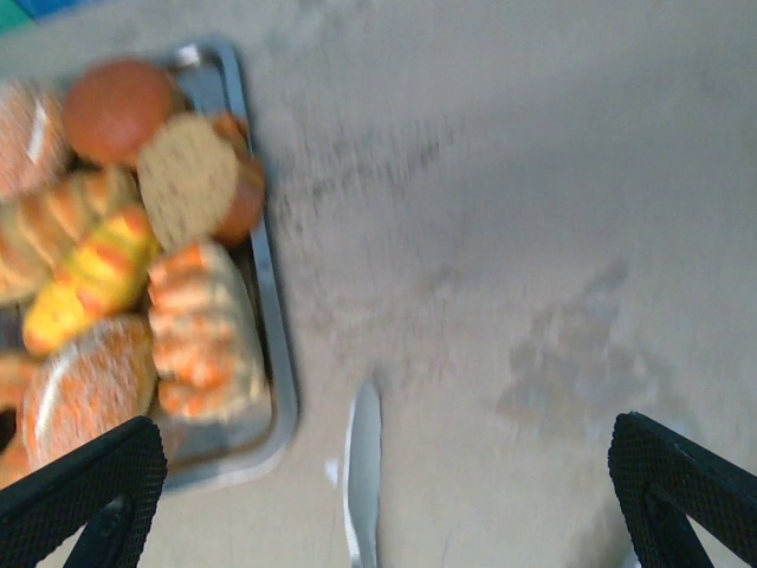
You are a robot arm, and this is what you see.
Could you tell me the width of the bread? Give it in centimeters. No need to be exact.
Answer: The bread has a width of 5 cm.
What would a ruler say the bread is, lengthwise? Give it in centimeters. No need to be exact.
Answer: Tip to tip, the bread measures about 12 cm.
